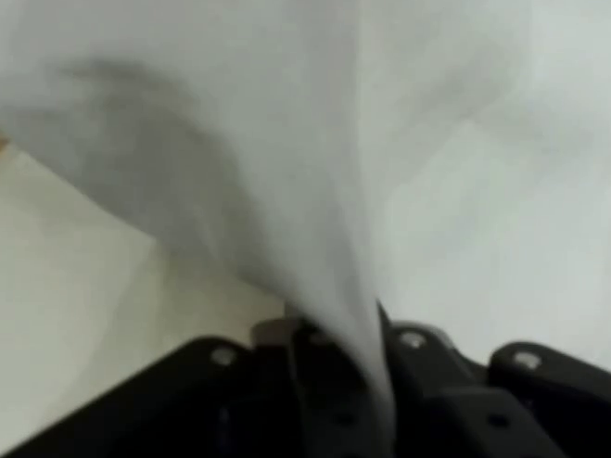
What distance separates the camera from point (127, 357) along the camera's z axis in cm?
22.8

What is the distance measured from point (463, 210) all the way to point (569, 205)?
3.5cm

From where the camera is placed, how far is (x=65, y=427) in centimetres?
9.4

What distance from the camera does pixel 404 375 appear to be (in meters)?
0.12

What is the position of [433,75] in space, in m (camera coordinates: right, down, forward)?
(0.037, -0.045, 0.209)

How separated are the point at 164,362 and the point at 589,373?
0.07m

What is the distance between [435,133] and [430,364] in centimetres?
10.9

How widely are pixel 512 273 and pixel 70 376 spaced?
0.15 metres

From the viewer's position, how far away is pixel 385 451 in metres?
0.09

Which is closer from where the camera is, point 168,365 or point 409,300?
point 168,365

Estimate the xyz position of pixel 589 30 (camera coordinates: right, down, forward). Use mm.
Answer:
(83, -59, 218)

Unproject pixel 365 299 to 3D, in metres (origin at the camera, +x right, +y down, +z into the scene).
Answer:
(0.012, 0.015, 0.143)

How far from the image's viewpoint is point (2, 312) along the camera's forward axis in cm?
21.9

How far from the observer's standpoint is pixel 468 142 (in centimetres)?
22.1

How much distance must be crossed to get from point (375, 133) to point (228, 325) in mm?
76

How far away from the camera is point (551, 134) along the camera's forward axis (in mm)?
226

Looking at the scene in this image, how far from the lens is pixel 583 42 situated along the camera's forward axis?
0.22m

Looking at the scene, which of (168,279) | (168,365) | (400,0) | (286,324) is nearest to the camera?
(168,365)

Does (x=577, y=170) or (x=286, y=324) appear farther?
(x=577, y=170)

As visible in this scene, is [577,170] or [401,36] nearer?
[401,36]

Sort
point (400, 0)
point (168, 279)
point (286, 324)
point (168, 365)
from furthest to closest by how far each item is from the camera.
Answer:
point (168, 279), point (400, 0), point (286, 324), point (168, 365)

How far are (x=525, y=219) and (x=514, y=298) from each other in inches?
1.06

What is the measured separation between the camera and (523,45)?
21.4 centimetres
